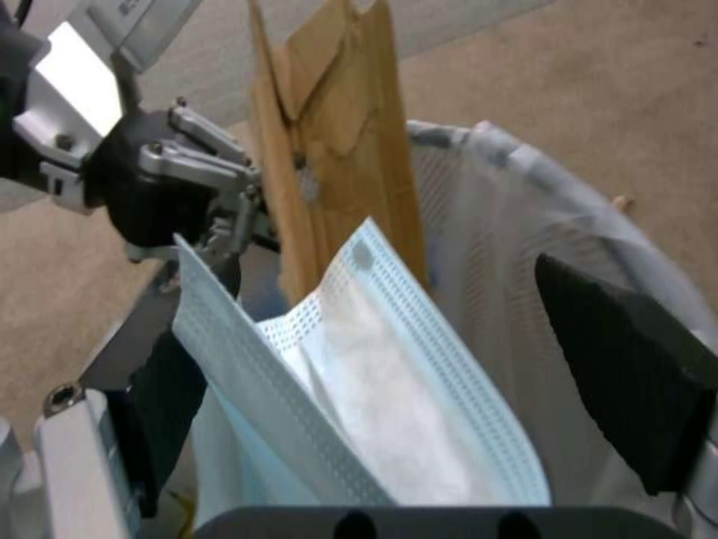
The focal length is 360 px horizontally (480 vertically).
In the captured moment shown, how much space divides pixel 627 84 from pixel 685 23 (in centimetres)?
32.1

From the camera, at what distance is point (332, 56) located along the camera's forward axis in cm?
17.4

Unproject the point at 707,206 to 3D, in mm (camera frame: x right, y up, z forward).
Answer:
(600, 80, 611)

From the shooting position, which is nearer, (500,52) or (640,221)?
(640,221)

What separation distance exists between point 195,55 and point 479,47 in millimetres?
981

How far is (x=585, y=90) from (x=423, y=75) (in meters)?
0.404

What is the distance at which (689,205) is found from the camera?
619 mm

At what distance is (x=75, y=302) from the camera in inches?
25.78

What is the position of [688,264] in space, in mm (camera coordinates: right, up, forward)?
(512, 5, 551)

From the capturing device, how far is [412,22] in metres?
1.236

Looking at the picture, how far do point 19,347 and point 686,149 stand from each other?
1262mm

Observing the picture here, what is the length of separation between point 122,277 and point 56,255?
18.1 cm

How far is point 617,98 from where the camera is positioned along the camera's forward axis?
0.822 m

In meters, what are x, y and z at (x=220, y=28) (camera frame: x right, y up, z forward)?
(-0.543, 0.702, 1.391)

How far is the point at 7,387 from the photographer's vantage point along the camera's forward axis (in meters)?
0.571

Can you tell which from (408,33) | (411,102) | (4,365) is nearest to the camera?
(4,365)

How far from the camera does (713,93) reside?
780 mm

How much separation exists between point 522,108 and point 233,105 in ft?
2.586

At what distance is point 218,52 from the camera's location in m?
1.281

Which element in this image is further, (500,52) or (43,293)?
(500,52)

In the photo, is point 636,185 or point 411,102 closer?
point 636,185

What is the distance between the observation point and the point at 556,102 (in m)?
0.848

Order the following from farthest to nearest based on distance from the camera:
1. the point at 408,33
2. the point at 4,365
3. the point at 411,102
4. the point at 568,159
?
1. the point at 408,33
2. the point at 411,102
3. the point at 568,159
4. the point at 4,365
